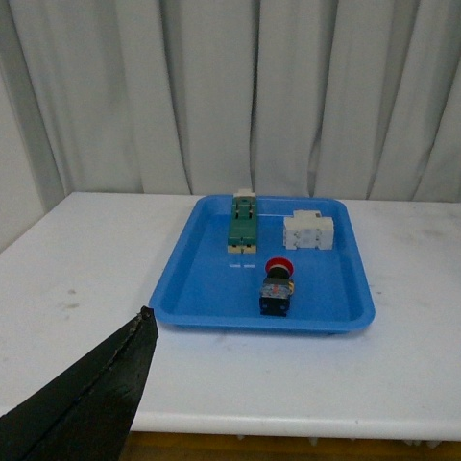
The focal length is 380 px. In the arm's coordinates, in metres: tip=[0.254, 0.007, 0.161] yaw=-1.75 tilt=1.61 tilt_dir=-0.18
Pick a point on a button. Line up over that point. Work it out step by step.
Button: pixel (278, 285)
Spot straight below the gripper: below the picture
Error right in the picture ~ 0.007 m
Error up in the picture ~ 0.317 m
Picture right, in the arm's axes = (cos(yaw), sin(yaw)) = (cos(-1.75), sin(-1.75)) = (-0.178, -0.984)
Picture up, in the arm's axes = (-sin(yaw), cos(yaw)) = (0.984, -0.178)
Move = error right * picture right + error up * picture up = 0.007 * (-0.178, -0.984) + 0.317 * (0.984, -0.178) = (0.311, -0.063) m
Target = tip + move = (0.254, 0.007) + (0.311, -0.063) = (0.565, -0.056) m
Length of the move = sqrt(0.311**2 + (-0.063)**2) = 0.317 m
Lined up before the move (within 0.02 m)? 0.317 >= 0.02, so no
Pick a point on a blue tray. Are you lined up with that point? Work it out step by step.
Blue tray: pixel (176, 293)
Spot straight below the gripper: below the picture
Error right in the picture ~ -0.125 m
Error up in the picture ~ 0.324 m
Picture right, in the arm's axes = (cos(yaw), sin(yaw)) = (cos(-1.75), sin(-1.75)) = (-0.178, -0.984)
Picture up, in the arm's axes = (-sin(yaw), cos(yaw)) = (0.984, -0.178)
Move = error right * picture right + error up * picture up = -0.125 * (-0.178, -0.984) + 0.324 * (0.984, -0.178) = (0.341, 0.065) m
Target = tip + move = (0.254, 0.007) + (0.341, 0.065) = (0.595, 0.072) m
Length of the move = sqrt(0.341**2 + 0.065**2) = 0.347 m
Lined up (within 0.02 m)? 0.347 >= 0.02, so no
